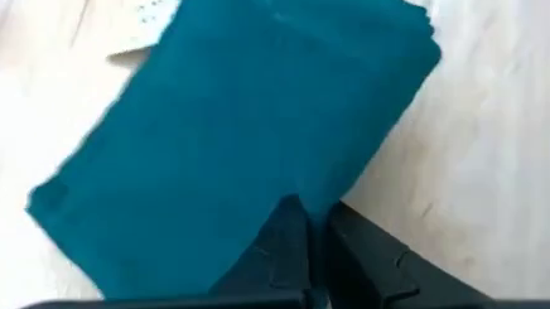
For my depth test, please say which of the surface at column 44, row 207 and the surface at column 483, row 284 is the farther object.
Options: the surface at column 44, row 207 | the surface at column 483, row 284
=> the surface at column 44, row 207
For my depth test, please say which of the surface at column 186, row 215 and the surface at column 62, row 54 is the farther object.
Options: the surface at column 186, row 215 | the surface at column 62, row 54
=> the surface at column 62, row 54
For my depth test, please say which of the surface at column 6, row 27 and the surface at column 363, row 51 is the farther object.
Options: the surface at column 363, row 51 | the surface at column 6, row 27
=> the surface at column 6, row 27
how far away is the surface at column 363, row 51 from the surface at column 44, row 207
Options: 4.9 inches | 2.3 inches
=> 4.9 inches
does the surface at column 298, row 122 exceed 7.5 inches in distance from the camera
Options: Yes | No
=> No
